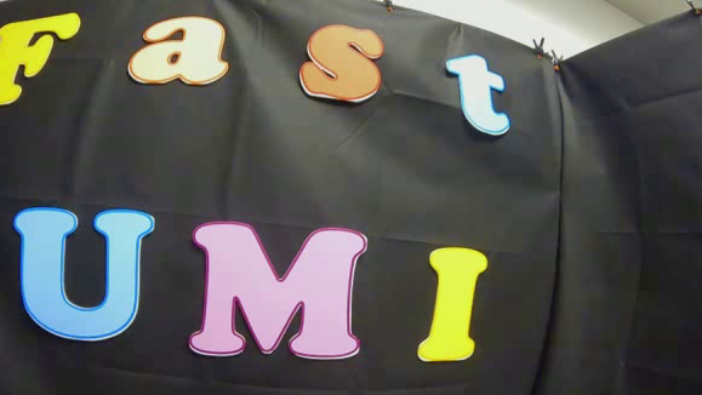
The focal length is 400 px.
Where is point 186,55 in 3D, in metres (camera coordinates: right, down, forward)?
(-0.357, -0.384, 0.793)

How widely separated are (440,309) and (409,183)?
0.334 metres

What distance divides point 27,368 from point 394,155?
1.006m

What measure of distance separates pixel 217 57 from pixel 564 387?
1.288 metres

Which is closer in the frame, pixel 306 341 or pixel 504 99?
pixel 306 341

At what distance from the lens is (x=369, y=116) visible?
2.915 ft

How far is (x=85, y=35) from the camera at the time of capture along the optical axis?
736mm

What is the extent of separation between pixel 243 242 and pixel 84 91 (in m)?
0.546

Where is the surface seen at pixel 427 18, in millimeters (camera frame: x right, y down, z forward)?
(219, -584, 1002)

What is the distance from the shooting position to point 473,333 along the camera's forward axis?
0.867m

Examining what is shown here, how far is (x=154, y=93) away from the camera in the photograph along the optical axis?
0.762 meters

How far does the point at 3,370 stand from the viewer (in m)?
0.550

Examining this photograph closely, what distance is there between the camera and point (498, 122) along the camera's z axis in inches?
39.03

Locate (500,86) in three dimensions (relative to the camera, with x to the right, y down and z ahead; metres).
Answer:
(0.412, -0.365, 1.017)

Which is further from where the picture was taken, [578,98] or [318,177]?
[578,98]

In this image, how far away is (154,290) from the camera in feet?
2.288

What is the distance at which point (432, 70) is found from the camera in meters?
0.965

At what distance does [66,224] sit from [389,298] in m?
0.717

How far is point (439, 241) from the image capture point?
88.0 centimetres

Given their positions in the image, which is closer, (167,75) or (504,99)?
(167,75)

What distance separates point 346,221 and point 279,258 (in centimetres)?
16.5
